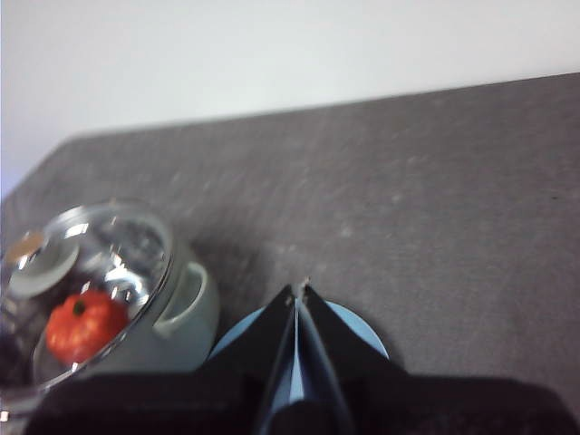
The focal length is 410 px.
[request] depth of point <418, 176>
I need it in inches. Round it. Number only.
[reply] 23
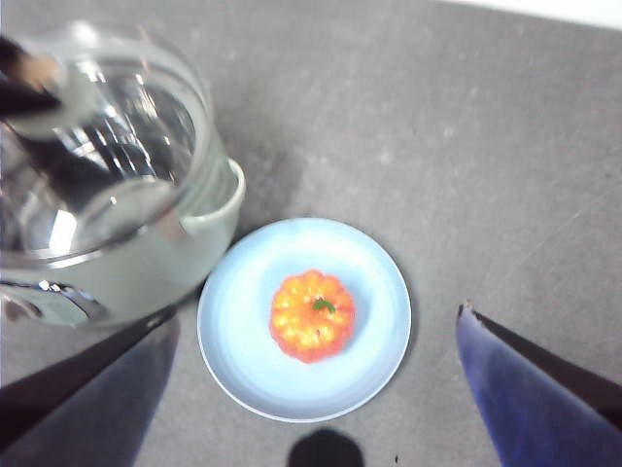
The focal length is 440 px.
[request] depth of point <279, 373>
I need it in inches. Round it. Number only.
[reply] 16
